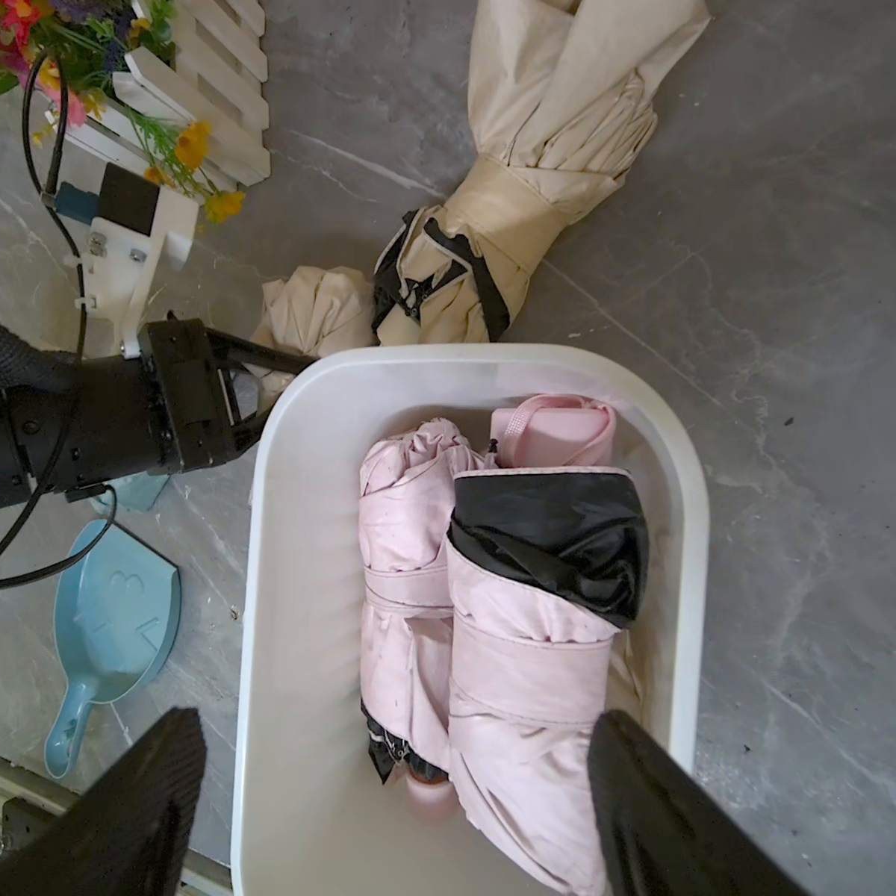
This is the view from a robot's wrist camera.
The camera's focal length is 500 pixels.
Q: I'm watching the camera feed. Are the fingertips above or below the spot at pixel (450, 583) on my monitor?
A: Below
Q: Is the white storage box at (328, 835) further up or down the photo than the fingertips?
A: Down
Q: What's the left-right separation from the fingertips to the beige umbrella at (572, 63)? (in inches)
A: Right 3.0 inches
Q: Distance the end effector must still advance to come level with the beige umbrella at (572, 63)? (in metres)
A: 0.197 metres
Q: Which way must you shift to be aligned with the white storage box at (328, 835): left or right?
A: Left
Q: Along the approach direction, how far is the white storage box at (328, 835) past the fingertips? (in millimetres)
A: 79 millimetres
